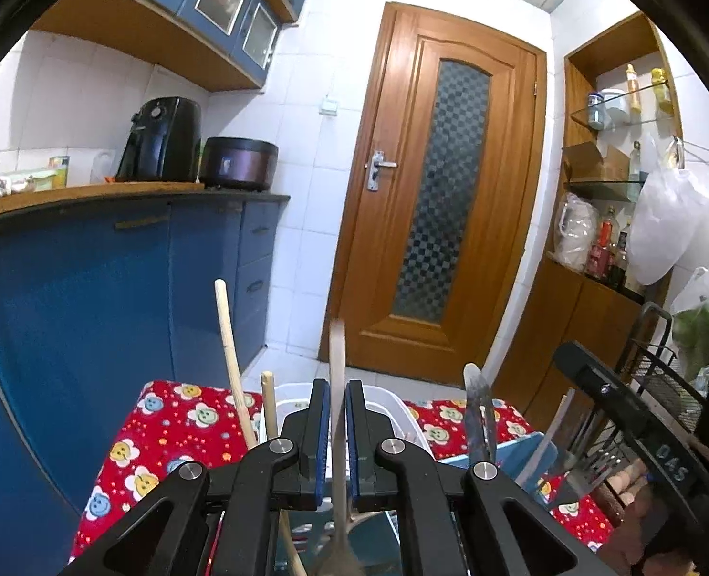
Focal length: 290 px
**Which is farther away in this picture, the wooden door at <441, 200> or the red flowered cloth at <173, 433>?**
the wooden door

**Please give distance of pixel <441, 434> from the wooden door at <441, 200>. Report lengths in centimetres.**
110.7 centimeters

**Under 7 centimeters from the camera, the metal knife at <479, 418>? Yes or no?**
no

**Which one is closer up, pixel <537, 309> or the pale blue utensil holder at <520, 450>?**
the pale blue utensil holder at <520, 450>

